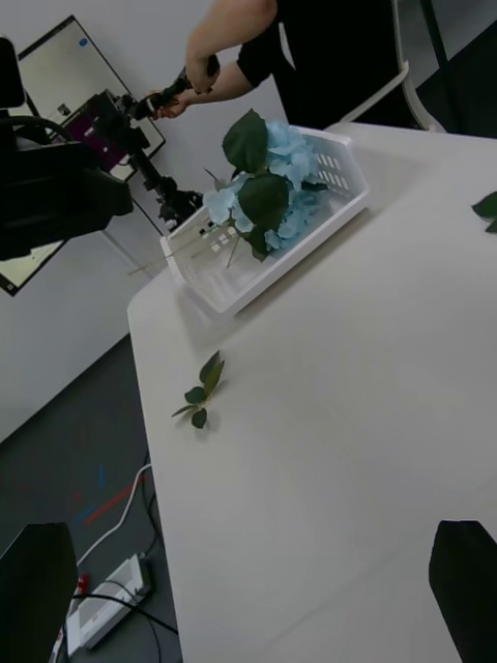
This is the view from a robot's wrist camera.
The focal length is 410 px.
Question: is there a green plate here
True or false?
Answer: False

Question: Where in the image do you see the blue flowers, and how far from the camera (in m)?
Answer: (271, 186), 0.682 m

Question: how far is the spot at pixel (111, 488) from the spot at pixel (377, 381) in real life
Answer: Approx. 1.727 m

